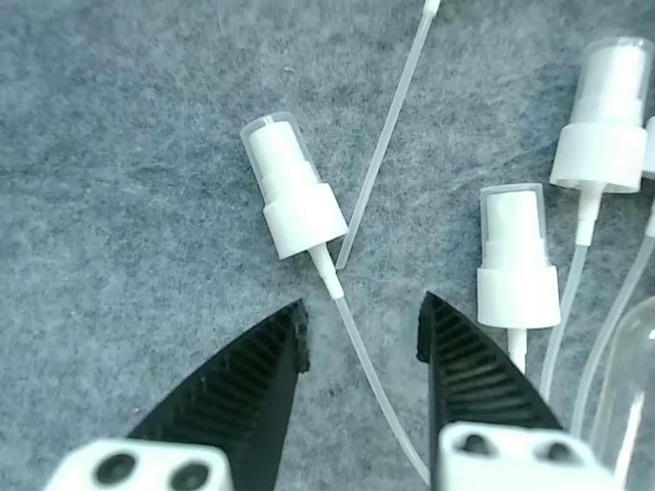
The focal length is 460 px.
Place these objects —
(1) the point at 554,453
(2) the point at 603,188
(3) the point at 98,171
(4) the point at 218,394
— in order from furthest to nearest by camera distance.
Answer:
(3) the point at 98,171, (2) the point at 603,188, (4) the point at 218,394, (1) the point at 554,453

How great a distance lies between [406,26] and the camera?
14.3 cm

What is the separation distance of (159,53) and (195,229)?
57 mm

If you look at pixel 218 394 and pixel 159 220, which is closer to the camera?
pixel 218 394

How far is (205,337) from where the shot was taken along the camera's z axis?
0.157m

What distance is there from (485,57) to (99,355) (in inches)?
6.28

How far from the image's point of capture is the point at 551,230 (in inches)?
5.81

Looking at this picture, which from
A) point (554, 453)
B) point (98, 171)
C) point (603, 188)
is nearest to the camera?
point (554, 453)

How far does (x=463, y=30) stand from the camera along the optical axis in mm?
143

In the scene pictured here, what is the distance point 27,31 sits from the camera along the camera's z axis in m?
0.150

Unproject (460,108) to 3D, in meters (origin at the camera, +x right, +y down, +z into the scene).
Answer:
(0.042, -0.043, 0.145)

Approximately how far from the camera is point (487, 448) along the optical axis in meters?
0.077

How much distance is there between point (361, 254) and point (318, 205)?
0.027 m

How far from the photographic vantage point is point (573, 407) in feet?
0.500

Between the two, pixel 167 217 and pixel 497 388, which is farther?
pixel 167 217

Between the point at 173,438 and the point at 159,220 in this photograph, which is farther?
the point at 159,220

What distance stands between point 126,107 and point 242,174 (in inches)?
1.69

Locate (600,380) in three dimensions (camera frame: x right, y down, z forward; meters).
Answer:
(0.089, 0.044, 0.150)

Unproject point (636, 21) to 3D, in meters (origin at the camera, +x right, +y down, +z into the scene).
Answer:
(0.095, -0.068, 0.140)

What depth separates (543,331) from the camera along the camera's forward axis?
0.151m

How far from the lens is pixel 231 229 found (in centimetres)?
15.3

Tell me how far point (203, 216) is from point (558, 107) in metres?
0.117

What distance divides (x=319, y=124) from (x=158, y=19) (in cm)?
6.1
